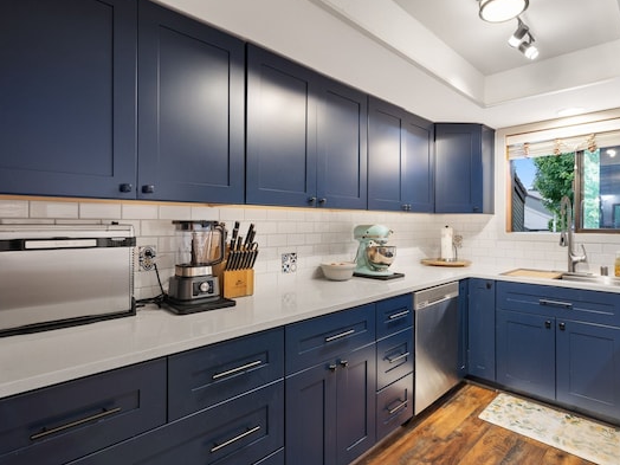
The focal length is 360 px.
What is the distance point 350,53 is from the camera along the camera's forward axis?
6.14 feet

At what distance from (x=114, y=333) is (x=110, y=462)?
1.32 ft

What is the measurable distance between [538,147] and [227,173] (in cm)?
288

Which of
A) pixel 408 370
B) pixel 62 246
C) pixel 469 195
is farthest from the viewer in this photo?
pixel 469 195

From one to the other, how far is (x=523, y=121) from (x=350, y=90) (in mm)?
1791

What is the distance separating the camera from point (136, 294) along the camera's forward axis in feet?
5.74

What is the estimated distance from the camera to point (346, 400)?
1826 mm

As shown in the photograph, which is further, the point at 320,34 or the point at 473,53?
the point at 473,53

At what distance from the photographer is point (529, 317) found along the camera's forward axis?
2.56m

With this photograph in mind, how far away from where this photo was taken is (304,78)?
2.05 metres

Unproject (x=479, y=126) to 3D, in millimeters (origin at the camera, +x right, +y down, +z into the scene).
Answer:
(1550, -972, 3141)

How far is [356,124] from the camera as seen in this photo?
2402 millimetres

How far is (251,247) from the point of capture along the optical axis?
1.97m

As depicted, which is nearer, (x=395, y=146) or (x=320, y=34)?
(x=320, y=34)

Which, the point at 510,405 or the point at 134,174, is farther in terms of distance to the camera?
the point at 510,405

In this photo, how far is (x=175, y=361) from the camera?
4.02 feet

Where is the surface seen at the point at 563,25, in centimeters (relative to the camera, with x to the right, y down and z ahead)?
(147, -120, 195)

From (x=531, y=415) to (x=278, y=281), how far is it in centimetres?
197

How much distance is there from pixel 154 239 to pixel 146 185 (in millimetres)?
405

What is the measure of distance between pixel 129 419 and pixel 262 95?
4.90ft

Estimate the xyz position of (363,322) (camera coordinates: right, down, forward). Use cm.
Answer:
(29, 48, 192)

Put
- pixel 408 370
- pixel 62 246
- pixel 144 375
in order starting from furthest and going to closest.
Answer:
pixel 408 370 > pixel 62 246 > pixel 144 375

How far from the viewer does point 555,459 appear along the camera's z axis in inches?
76.8
